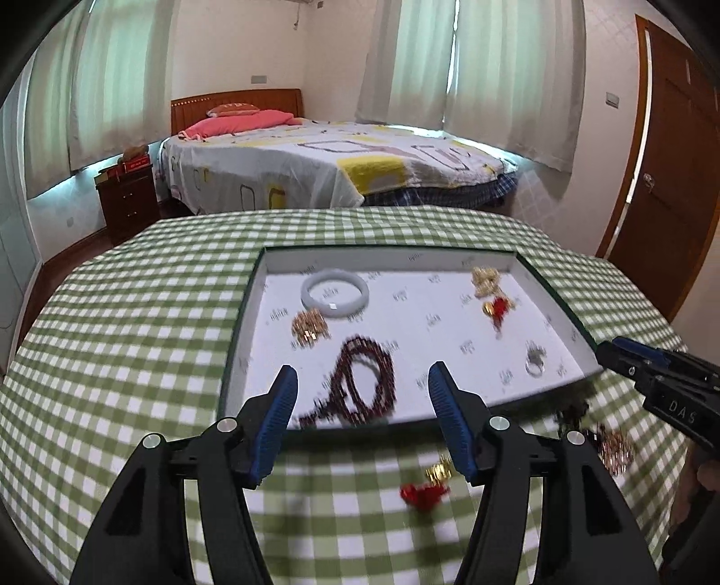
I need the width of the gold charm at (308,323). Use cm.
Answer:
I'd put it at 3.1cm.
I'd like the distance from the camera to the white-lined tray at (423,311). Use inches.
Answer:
It's roughly 11.0in from the lens.
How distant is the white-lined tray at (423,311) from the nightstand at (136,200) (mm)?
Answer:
It comes to 2135mm.
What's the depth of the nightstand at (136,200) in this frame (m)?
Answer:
That's 1.368m.
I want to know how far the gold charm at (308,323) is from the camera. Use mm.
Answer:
The gold charm at (308,323) sits about 244mm away.
